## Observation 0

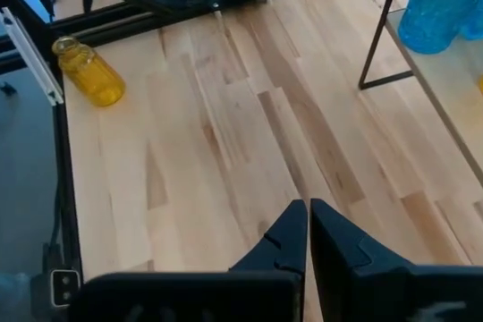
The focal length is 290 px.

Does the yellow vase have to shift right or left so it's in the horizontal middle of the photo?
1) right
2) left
1)
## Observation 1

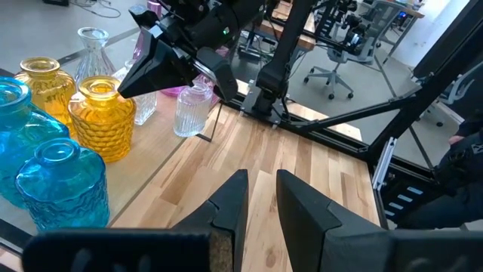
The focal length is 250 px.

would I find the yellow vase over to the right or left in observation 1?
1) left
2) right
1)
